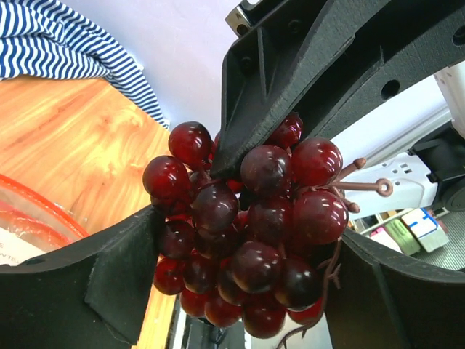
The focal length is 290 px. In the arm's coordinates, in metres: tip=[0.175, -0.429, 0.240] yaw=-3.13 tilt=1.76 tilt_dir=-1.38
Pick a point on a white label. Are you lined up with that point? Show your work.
White label: pixel (15, 250)
Where the gripper would land if lowered vertically: (235, 212)
Error right in the picture ≈ -0.076 m
Error up in the picture ≈ 0.013 m (as if seen from straight overhead; perspective puts the point's pixel below the landing spot)
Picture right, in the arm's axes = (cos(yaw), sin(yaw)) = (cos(-3.13), sin(-3.13)) = (-1.000, -0.012)
Picture up, in the arm's axes = (-sin(yaw), cos(yaw)) = (0.012, -1.000)
Move = error right * picture right + error up * picture up = -0.076 * (-1.000, -0.012) + 0.013 * (0.012, -1.000) = (0.076, -0.012) m
New position = tip + move = (0.175, -0.429) + (0.076, -0.012) = (0.251, -0.441) m
Length of the move = sqrt(0.076^2 + (-0.012)^2) = 0.077 m
Lined up (within 0.02 m)? 0.077 >= 0.02, so no
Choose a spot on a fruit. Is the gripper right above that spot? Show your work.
Fruit: pixel (317, 158)
Where the gripper would land if lowered vertically: (235, 212)
Error right in the picture ≈ -0.014 m (as if seen from straight overhead; perspective puts the point's pixel right of the landing spot)
Error up in the picture ≈ -0.030 m (as if seen from straight overhead; perspective puts the point's pixel above the landing spot)
Picture right, in the arm's axes = (cos(yaw), sin(yaw)) = (cos(-3.13), sin(-3.13)) = (-1.000, -0.012)
Picture up, in the arm's axes = (-sin(yaw), cos(yaw)) = (0.012, -1.000)
Move = error right * picture right + error up * picture up = -0.014 * (-1.000, -0.012) + (-0.030) * (0.012, -1.000) = (0.014, 0.030) m
New position = tip + move = (0.175, -0.429) + (0.014, 0.030) = (0.189, -0.399) m
Length of the move = sqrt(0.014^2 + 0.030^2) = 0.033 m
Lined up (within 0.02 m)? 0.033 >= 0.02, so no
